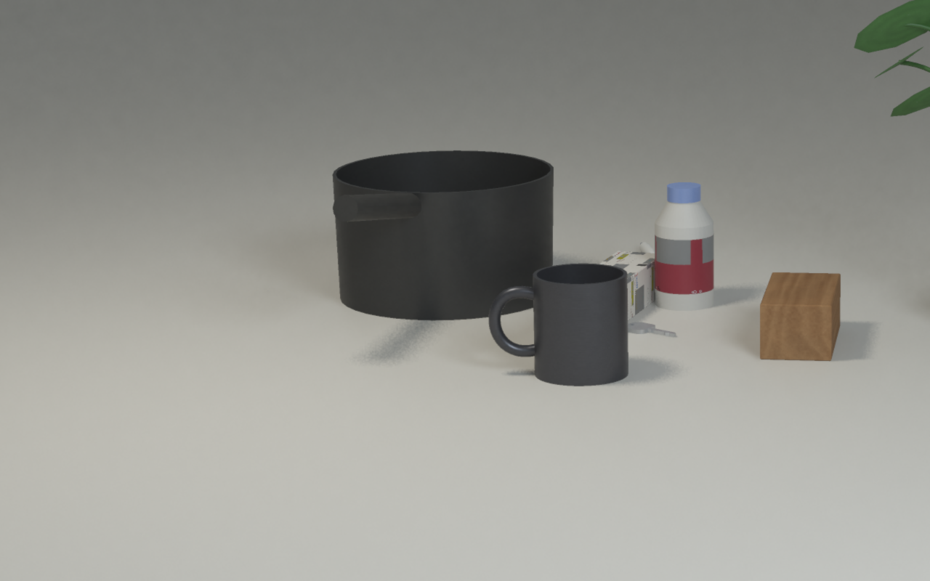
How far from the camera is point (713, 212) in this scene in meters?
2.966

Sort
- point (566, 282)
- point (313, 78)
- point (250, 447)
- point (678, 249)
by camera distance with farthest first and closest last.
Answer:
point (313, 78), point (678, 249), point (566, 282), point (250, 447)

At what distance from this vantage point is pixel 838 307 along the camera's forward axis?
2.465 metres

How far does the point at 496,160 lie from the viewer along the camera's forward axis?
8.847 feet

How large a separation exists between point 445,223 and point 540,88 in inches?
49.03

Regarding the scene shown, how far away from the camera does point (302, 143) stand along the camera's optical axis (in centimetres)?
340.3

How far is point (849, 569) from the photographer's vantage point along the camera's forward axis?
73.70 inches

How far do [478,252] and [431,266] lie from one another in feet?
0.140

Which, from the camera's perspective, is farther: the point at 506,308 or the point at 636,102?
the point at 636,102

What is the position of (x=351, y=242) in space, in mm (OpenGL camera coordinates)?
(-101, 43, -2575)

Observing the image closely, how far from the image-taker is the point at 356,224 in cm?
256.3

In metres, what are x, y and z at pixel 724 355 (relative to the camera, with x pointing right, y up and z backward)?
(0.216, -0.054, -2.406)

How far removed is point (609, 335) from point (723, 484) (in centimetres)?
28.9

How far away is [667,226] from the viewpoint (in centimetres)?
254.8

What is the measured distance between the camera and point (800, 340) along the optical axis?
238.0 cm

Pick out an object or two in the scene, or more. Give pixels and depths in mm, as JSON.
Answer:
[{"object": "block", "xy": [800, 317], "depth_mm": 2375}, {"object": "key", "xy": [647, 328], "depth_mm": 2485}]

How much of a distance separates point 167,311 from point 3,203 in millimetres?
556

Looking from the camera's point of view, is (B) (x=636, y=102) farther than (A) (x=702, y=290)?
Yes
